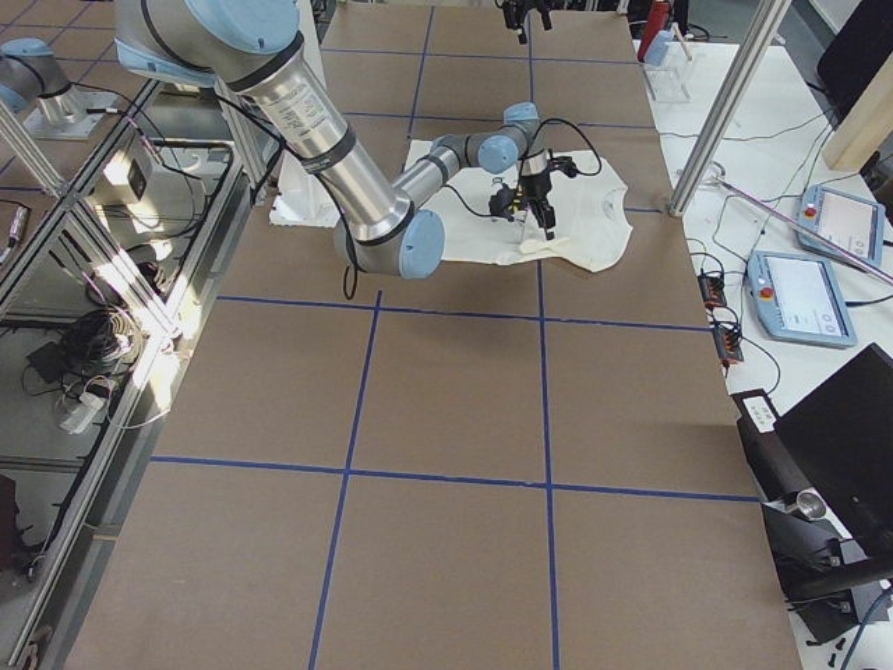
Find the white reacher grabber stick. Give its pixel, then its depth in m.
(715, 172), 1.709 m
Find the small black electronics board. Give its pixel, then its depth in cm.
(712, 286), 137.3 cm
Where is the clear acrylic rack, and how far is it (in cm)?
(667, 66), 193.3 cm
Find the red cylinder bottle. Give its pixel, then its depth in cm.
(657, 21), 197.2 cm
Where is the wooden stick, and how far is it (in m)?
(674, 25), 1.943 m
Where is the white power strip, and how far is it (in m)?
(88, 405), 1.844 m
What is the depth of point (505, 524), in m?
0.964
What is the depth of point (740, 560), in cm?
92.8
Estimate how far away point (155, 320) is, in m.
2.054
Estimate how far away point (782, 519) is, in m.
1.028
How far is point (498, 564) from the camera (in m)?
0.925
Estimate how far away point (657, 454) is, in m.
1.039
